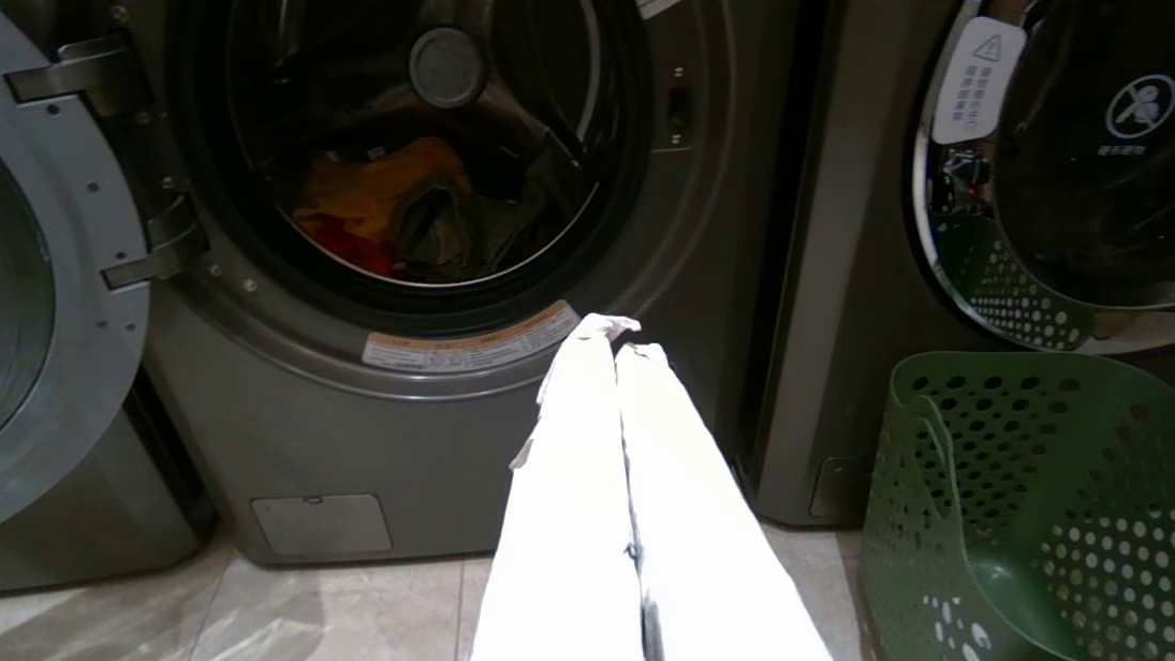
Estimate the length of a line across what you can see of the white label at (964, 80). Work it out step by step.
Actual span ≈ 5.6 cm
Endpoints: (943, 73), (1004, 94)
Apparent span = sqrt((1004 - 943)^2 + (94 - 73)^2) = 65 px
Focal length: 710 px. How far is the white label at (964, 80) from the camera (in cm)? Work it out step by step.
Distance = focal length * actual span / apparent span = 710 * 5.6 / 65 = 61.2 cm
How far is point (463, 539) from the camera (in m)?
0.929
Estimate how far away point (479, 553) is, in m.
0.962
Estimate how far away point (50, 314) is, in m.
0.584
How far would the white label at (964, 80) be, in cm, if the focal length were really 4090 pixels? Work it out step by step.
Distance = focal length * actual span / apparent span = 4090 * 5.6 / 65 = 352.4 cm
